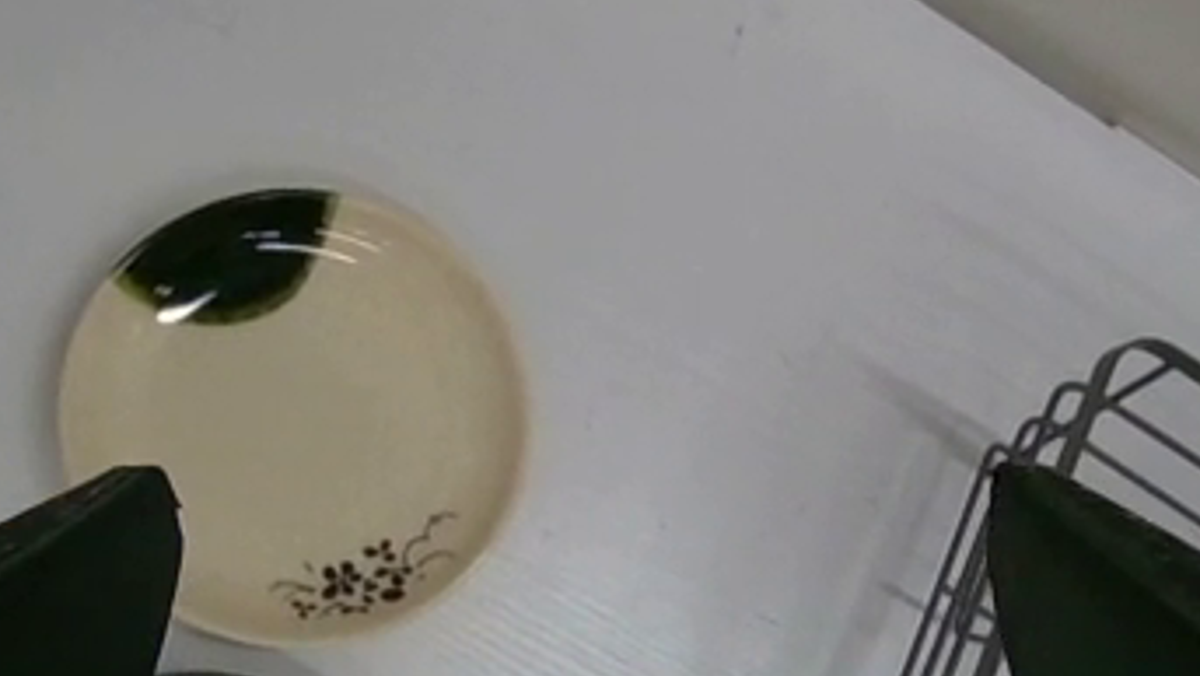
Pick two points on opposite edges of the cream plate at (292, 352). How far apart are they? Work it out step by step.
Real size ≈ 15.0 cm
Opposite edges: (157, 229), (441, 589)
Apparent size = sqrt((441 - 157)^2 + (589 - 229)^2) = 459 px
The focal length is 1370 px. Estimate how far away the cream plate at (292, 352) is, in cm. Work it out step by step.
Depth = focal length * real size / apparent size = 1370 * 15.0 / 459 = 44.8 cm
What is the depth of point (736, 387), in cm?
51.9
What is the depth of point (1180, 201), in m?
0.619
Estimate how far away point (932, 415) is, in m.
0.547
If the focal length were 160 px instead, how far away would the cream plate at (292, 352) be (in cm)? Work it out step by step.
Depth = focal length * real size / apparent size = 160 * 15.0 / 459 = 5.2 cm
